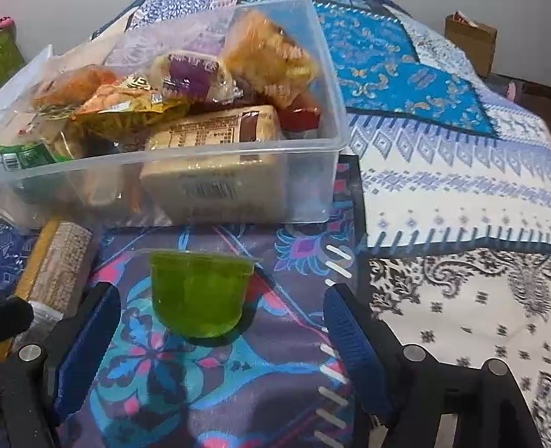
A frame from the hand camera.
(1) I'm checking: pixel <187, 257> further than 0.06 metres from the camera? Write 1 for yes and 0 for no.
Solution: 1
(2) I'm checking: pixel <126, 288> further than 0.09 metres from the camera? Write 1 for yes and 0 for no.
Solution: 1
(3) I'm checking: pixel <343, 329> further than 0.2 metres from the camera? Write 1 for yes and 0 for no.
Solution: 0
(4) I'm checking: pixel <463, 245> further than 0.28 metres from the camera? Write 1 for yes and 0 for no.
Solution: 0
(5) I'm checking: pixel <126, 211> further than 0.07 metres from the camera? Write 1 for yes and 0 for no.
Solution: 1
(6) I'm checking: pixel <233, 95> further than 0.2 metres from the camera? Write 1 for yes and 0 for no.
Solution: 0
